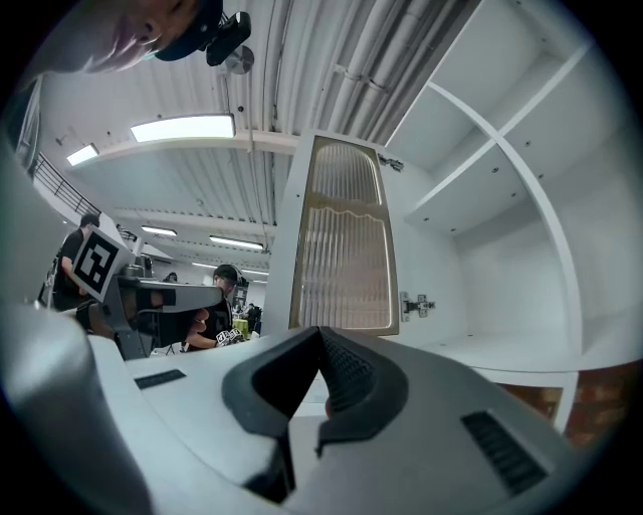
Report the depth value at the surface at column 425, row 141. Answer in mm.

388

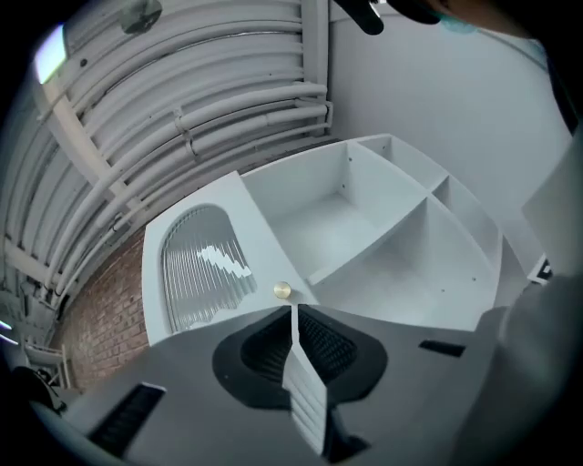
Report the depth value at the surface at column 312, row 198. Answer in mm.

553

